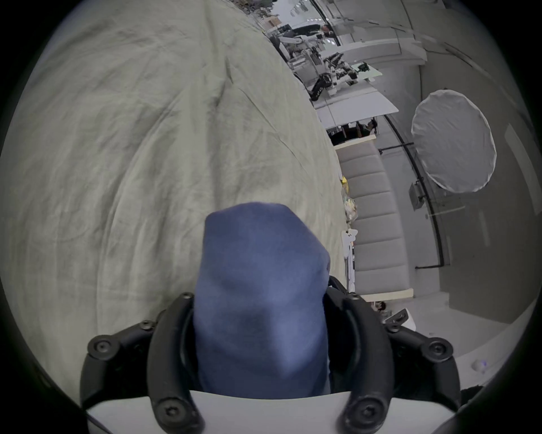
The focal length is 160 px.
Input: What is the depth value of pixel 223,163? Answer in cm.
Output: Its depth is about 11.6 centimetres.
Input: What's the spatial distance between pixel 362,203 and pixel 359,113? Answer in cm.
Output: roughly 238.4 centimetres
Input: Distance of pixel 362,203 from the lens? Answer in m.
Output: About 0.964 metres.
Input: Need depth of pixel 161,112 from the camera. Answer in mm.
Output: I'd say 71 millimetres.
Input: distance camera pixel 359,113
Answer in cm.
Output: It's about 220.7 centimetres away.
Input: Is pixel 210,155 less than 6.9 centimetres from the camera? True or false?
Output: False
